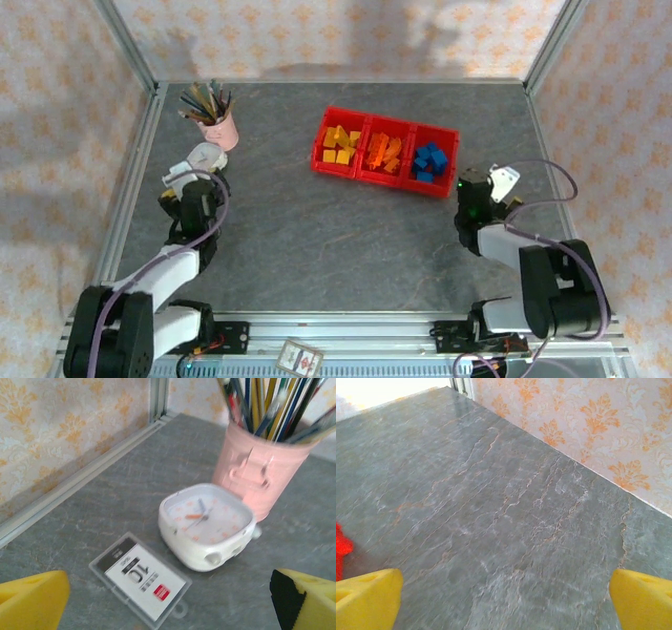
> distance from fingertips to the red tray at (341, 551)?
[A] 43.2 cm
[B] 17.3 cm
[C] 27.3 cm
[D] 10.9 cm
[B] 17.3 cm
